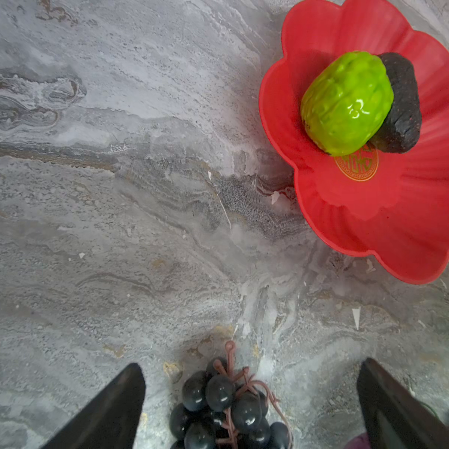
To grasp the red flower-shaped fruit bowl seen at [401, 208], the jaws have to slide right.
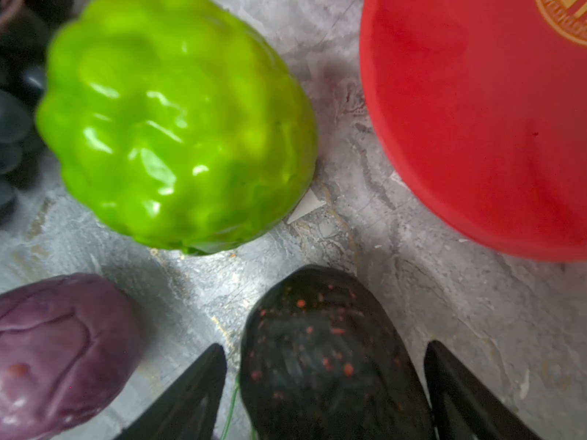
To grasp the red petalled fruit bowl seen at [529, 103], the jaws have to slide right.
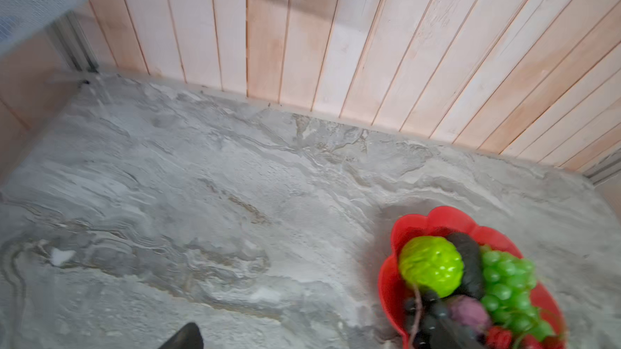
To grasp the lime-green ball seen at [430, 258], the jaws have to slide right.
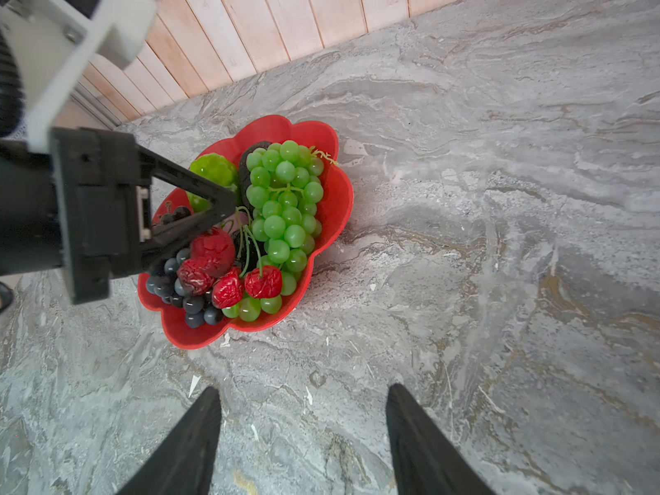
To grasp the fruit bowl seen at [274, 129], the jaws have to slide left.
